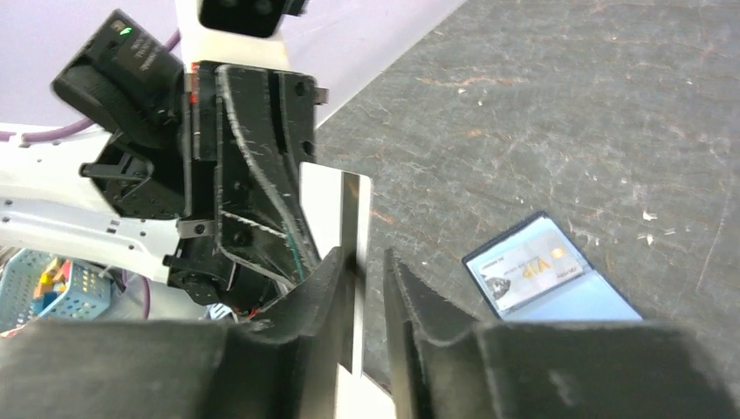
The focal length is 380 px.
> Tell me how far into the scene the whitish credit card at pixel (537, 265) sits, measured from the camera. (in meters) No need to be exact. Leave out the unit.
0.37
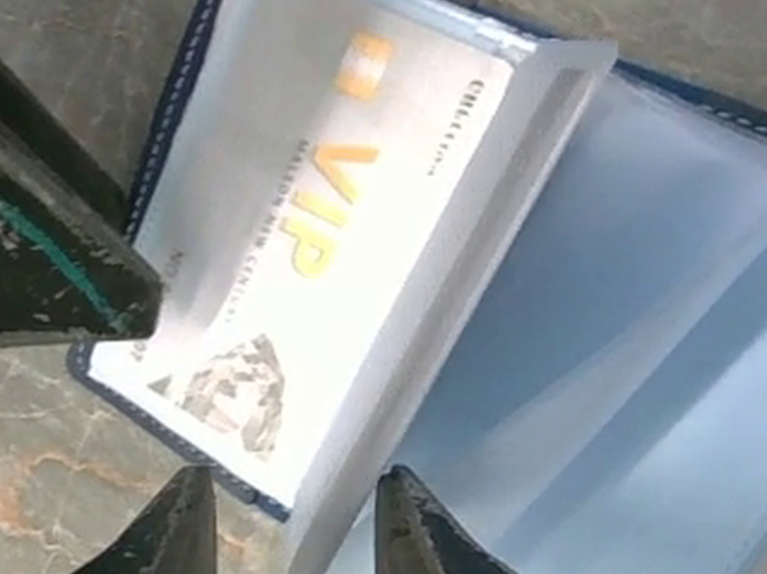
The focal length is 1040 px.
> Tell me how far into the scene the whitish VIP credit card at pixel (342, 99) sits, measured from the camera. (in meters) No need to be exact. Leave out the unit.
0.19
